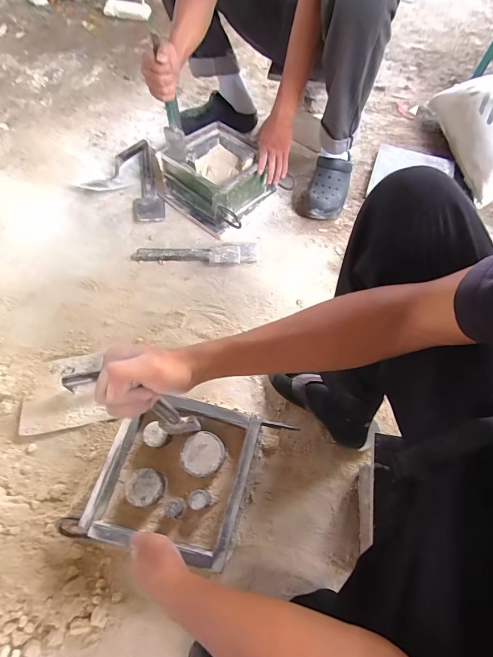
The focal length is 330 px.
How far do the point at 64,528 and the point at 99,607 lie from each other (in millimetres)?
146

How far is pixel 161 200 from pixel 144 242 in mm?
144

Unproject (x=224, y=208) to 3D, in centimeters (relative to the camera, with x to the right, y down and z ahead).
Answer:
(-4.7, -29.1, 85.6)

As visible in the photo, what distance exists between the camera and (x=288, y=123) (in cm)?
78.3

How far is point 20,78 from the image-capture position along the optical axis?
4.334 feet

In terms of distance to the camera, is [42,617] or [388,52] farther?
[388,52]

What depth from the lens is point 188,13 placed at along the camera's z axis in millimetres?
838

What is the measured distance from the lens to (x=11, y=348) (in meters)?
0.800

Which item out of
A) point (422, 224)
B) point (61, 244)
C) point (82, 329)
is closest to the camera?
point (422, 224)

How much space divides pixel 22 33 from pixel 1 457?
1663 millimetres

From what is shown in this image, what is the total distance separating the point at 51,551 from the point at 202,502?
0.959 ft

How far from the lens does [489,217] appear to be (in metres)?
0.953

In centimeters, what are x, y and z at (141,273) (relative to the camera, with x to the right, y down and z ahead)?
(-26.1, -13.3, 89.4)

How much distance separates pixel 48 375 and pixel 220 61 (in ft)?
3.058

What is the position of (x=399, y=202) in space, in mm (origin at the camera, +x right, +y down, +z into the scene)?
(182, -144, 381)

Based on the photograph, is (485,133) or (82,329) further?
(485,133)

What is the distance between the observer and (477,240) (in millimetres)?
336

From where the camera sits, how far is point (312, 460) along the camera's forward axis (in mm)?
649

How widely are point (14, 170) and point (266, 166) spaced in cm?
73.7

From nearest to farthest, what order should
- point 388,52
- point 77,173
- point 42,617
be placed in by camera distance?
point 42,617, point 77,173, point 388,52

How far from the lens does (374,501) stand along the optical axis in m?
0.464

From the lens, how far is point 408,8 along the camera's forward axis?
1.581 meters

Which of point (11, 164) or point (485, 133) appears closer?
point (485, 133)
